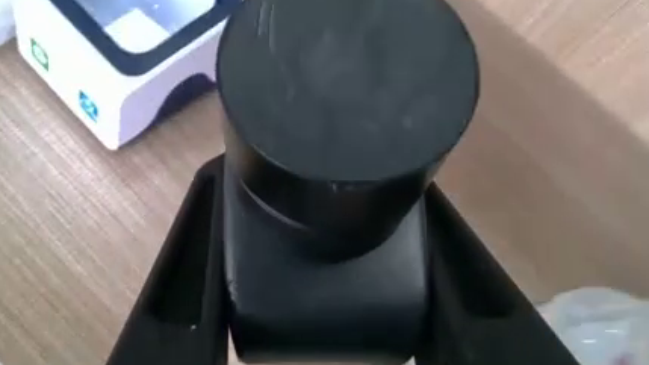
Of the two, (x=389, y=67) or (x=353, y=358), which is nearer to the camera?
(x=389, y=67)

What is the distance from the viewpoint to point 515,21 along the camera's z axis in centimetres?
45.4

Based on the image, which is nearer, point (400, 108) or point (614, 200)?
point (400, 108)

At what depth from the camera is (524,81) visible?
1.423 feet

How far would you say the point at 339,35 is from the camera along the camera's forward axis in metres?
0.064

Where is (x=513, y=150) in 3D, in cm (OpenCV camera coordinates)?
(14.5, -2.5, 40.2)

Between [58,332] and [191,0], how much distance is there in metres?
0.195

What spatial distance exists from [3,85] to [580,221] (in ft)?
1.367

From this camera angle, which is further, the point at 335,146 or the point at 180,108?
the point at 180,108

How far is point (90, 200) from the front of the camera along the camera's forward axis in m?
0.272

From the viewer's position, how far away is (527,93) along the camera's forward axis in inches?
16.89

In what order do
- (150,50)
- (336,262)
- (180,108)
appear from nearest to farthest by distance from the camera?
(336,262) → (150,50) → (180,108)

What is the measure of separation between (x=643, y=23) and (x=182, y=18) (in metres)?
0.347

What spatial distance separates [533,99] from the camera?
42.9cm

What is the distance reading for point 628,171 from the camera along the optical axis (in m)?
0.431

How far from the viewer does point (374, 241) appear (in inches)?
3.18

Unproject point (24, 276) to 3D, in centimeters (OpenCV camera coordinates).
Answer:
(-15.9, 5.0, 24.3)

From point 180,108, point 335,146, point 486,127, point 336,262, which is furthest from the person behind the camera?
point 486,127

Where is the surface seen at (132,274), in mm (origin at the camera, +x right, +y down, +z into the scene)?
(-108, 52, 265)

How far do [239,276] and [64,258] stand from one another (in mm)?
215

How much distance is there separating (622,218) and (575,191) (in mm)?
44

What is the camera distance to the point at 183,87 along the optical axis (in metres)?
0.292

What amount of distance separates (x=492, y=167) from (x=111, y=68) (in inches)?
11.08
